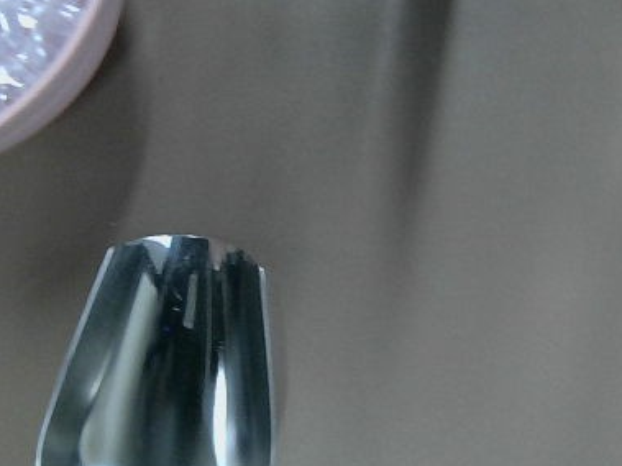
**Question:** depth of the spot at x=112, y=215
A rough figure will do.
**Answer:** around 37 cm

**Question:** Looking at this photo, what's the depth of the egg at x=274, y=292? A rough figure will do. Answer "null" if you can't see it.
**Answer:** null

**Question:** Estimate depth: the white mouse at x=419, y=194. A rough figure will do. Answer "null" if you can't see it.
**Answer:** null

**Question:** Locate a metal scoop with one point. Answer "null" if you can't see it.
**Answer:** x=161, y=419

